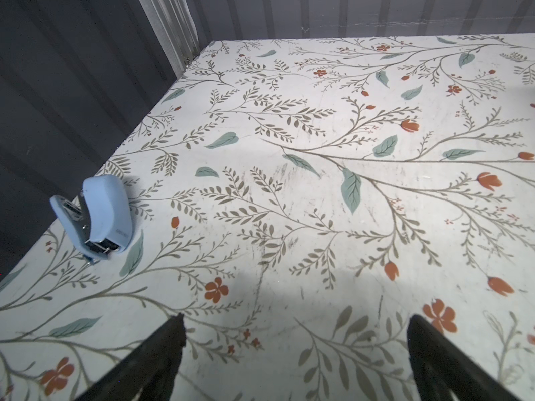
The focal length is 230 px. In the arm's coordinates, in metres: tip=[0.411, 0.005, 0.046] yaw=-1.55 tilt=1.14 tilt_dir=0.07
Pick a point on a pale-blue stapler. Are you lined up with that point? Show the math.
Pale-blue stapler: pixel (97, 224)
Spot straight below the gripper: (300, 339)
Error right in the image ≈ -0.131 m
Error up in the image ≈ 0.060 m
Image right, in the arm's axes = (cos(yaw), sin(yaw)) = (cos(-1.55), sin(-1.55)) = (0.021, -1.000)
Image up, in the arm's axes = (-sin(yaw), cos(yaw)) = (1.000, 0.021)
Move = error right · image right + error up · image up = -0.131 · (0.021, -1.000) + 0.060 · (1.000, 0.021) = (0.057, 0.132) m
Target = tip + move = (0.411, 0.005) + (0.057, 0.132) = (0.468, 0.137) m
Distance to move = √(0.057² + 0.132²) = 0.144 m
Lined up (within 0.02 m)? 0.144 ≥ 0.02, so no
